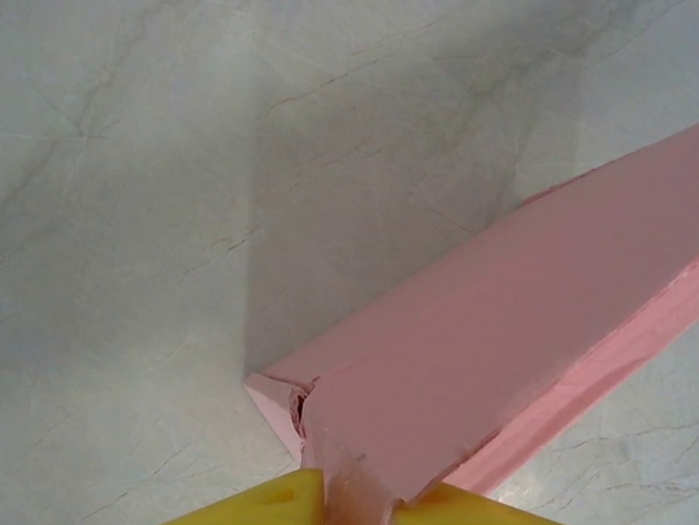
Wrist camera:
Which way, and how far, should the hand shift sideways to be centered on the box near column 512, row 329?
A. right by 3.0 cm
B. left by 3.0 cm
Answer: A. right by 3.0 cm
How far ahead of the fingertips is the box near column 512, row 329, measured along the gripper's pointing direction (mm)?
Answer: 15 mm
